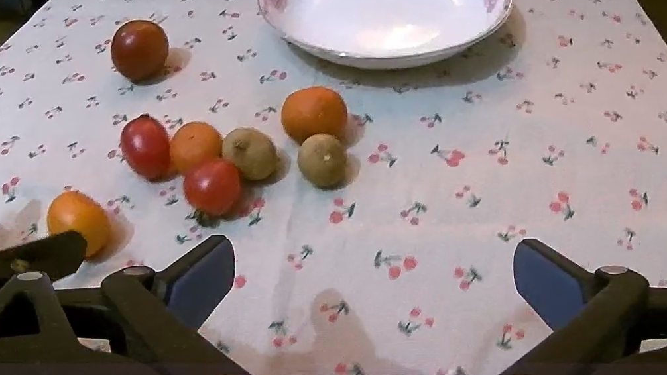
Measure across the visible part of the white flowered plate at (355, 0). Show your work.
Real size ≈ 17.7 cm
Edge pixels: (258, 2), (512, 2)
Size in the image = 512 - 258 = 254 px
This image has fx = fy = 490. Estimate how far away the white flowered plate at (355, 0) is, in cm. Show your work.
Distance from the camera = focal length * real size / size in the image = 490 * 17.7 / 254 = 34.1 cm
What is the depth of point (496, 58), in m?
0.336
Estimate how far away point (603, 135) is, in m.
0.276
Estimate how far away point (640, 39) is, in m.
0.358
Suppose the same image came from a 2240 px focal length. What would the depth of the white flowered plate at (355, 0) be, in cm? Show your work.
Distance from the camera = focal length * real size / size in the image = 2240 * 17.7 / 254 = 156.1 cm
